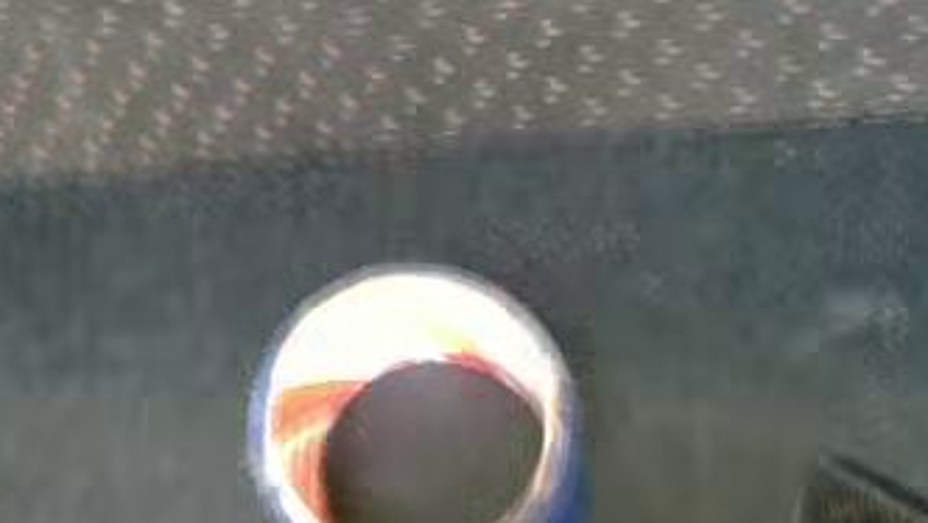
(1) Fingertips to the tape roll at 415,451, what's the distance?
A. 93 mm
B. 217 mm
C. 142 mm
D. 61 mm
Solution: B.
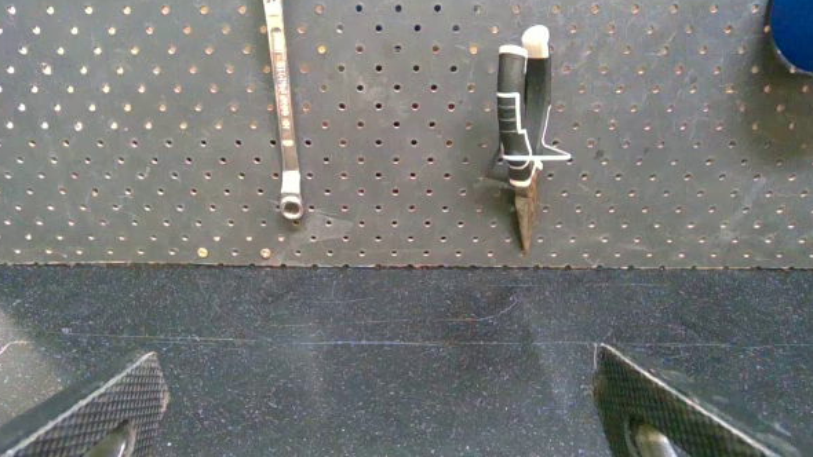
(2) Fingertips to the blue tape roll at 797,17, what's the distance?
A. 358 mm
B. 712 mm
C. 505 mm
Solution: A.
